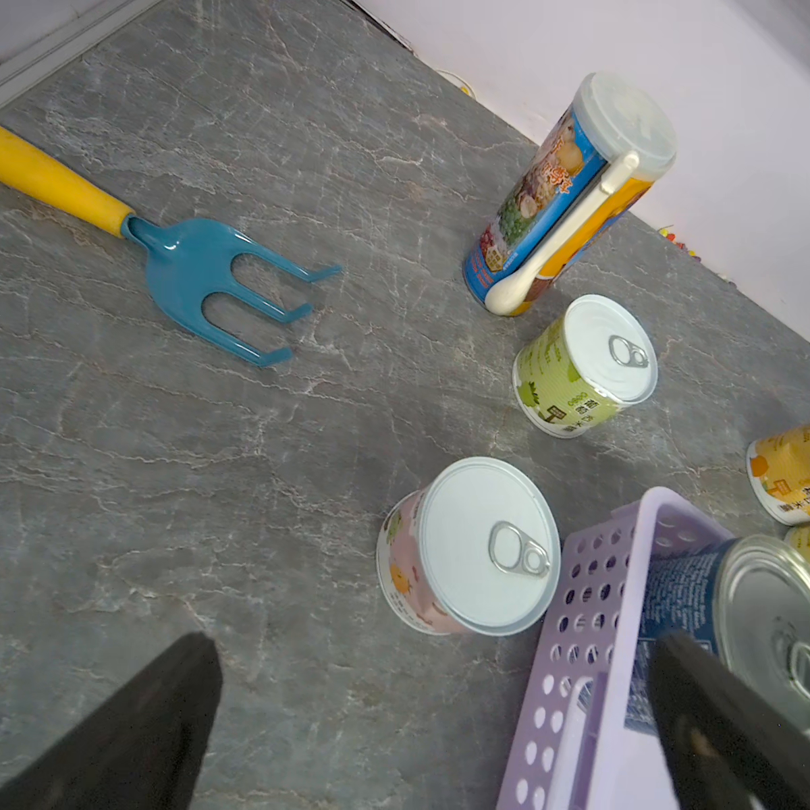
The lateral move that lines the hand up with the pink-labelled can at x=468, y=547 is 0.019 m to the right.
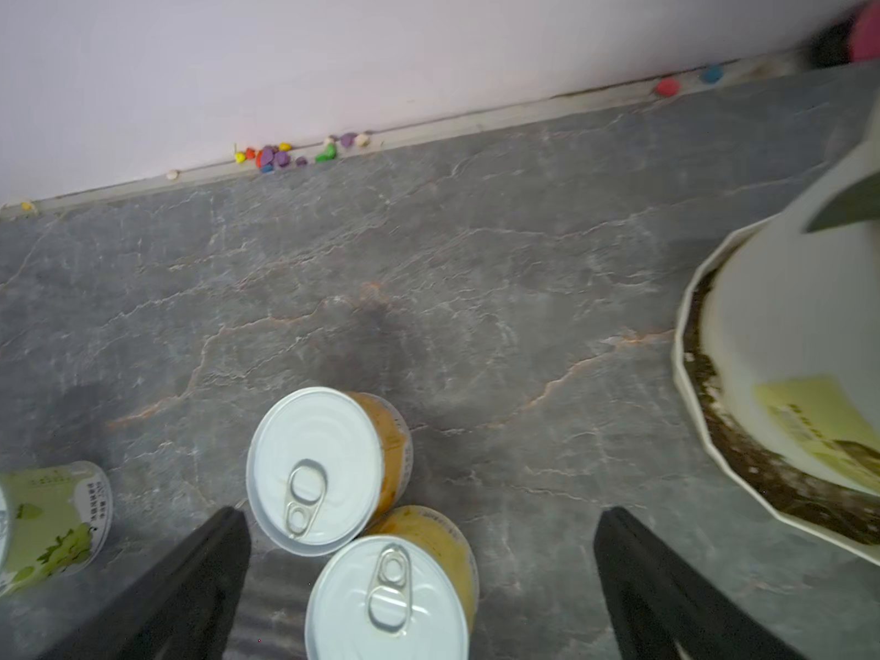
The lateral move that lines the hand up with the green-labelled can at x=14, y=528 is 0.247 m to the left.
